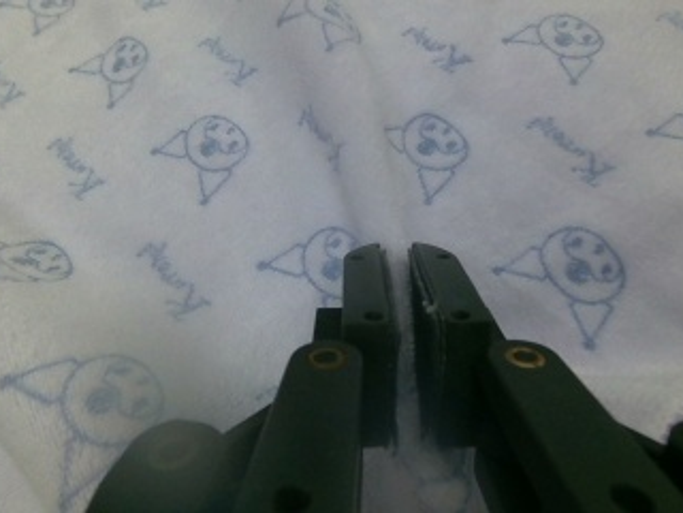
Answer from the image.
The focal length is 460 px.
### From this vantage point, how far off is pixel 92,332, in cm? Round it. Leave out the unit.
10

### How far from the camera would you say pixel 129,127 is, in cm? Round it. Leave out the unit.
15

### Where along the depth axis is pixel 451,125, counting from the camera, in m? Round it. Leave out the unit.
0.14

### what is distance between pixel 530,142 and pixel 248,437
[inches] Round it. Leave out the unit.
4

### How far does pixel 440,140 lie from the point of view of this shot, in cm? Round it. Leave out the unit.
14

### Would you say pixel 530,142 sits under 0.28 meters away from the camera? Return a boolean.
True

